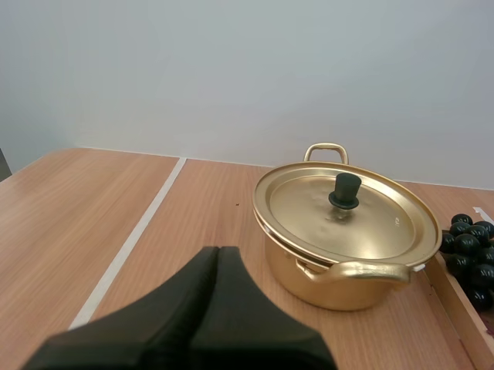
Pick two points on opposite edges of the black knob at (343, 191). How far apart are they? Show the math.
Physical size ≈ 3.2 cm
Endpoints: (342, 208), (346, 173)
Size in the image = sqrt((346 - 342)^2 + (208 - 173)^2) = 35 px
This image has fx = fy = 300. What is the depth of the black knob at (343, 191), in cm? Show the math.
Distance = focal length * physical size / size in the image = 300 * 3.2 / 35 = 27.4 cm
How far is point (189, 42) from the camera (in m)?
0.411
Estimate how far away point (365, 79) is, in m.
0.415
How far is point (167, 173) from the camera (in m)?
0.455
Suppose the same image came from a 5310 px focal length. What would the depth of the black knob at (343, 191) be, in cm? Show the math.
Distance = focal length * physical size / size in the image = 5310 * 3.2 / 35 = 485.5 cm
